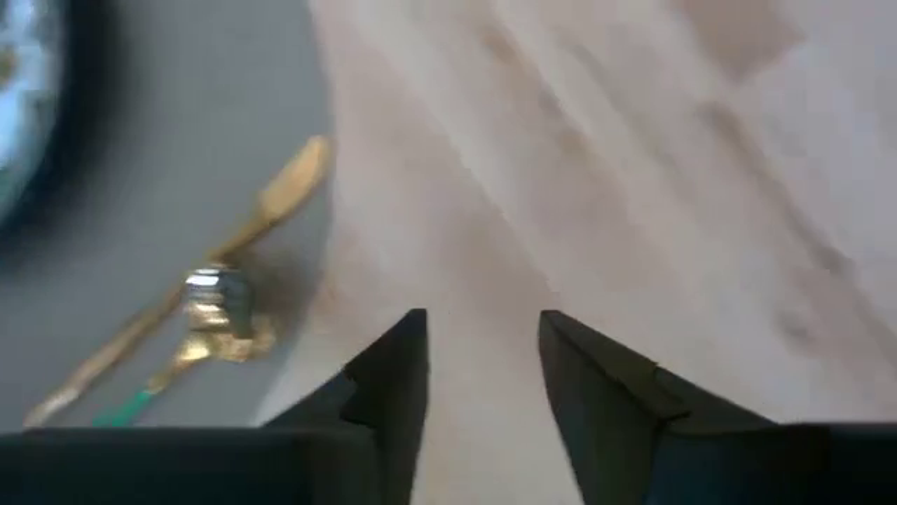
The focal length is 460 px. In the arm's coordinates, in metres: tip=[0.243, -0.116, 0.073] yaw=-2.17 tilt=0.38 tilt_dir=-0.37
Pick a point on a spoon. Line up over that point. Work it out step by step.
Spoon: at (194, 347)
Going straight down, the gripper lands at: (489, 301)
Offset right in the image ~ -0.133 m
Offset up in the image ~ -0.023 m
Image right, in the arm's axes = (cos(yaw), sin(yaw)) = (cos(-2.17), sin(-2.17)) = (-0.564, -0.826)
Image up, in the arm's axes = (-sin(yaw), cos(yaw)) = (0.826, -0.564)
Move = offset right * image right + offset up * image up = -0.133 * (-0.564, -0.826) + (-0.023) * (0.826, -0.564) = (0.056, 0.123) m
Target = tip + move = (0.243, -0.116) + (0.056, 0.123) = (0.299, 0.007) m
Length of the move = sqrt(0.056**2 + 0.123**2) = 0.135 m
Lined up to begin with (within 0.02 m)? 0.135 >= 0.02, so no
